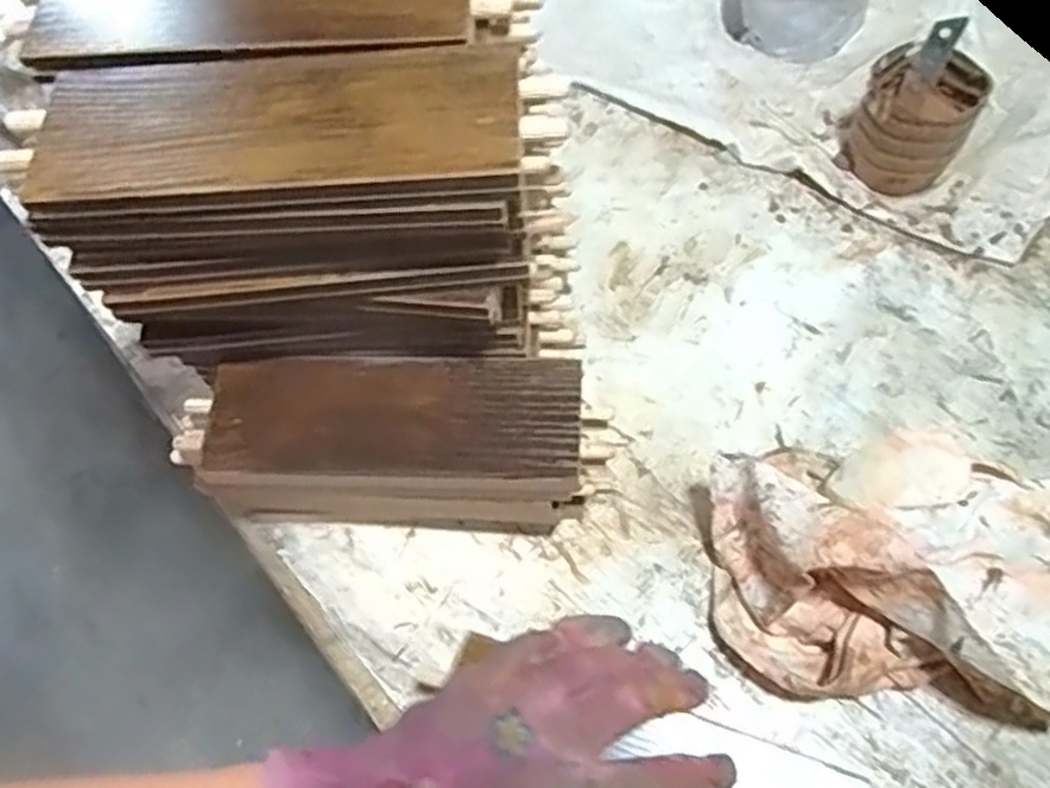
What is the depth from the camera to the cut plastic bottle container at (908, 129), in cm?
52.9
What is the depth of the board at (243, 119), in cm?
31.3
